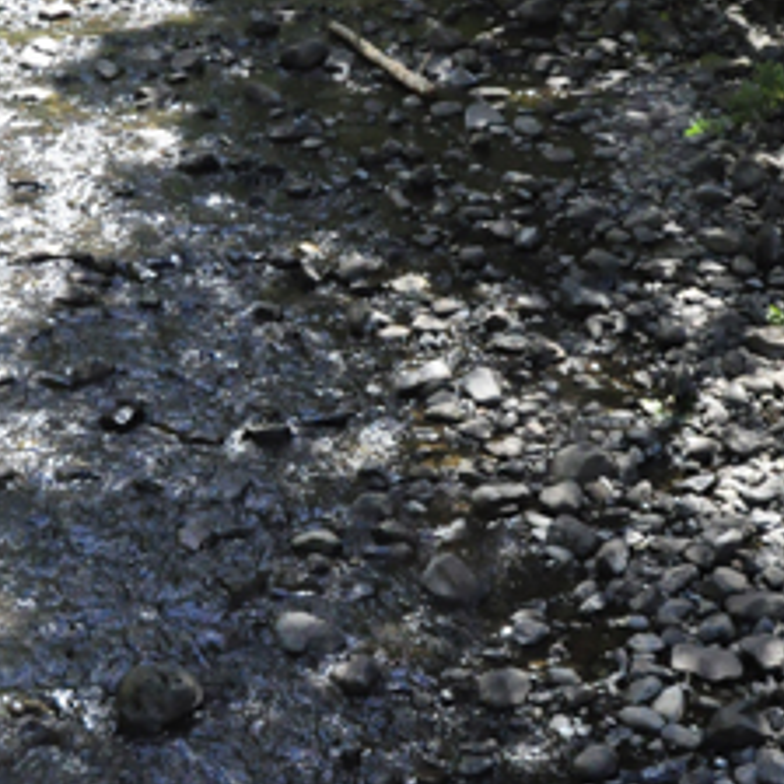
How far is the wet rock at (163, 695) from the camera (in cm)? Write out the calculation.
Edge pixels: (114, 698), (202, 698)
Actual span ≈ 30.2 cm
Apparent span = 202 - 114 = 88 px
Focal length ≈ 1550 px
Distance = focal length · actual span / apparent span = 1550 · 30.2 / 88 = 531.9 cm
